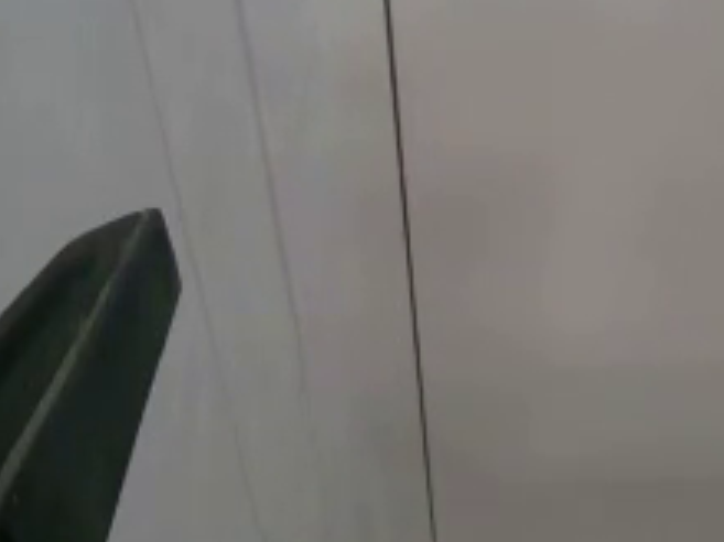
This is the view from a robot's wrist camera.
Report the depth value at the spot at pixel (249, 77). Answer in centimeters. 36.6 cm
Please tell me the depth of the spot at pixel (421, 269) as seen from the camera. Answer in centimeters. 56.2 cm
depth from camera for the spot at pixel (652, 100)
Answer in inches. 19.3 in
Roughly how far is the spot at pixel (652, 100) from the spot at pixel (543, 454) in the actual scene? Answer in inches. 9.4 in
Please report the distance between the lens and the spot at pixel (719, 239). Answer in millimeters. 532 mm
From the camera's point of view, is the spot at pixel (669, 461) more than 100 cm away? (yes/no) no
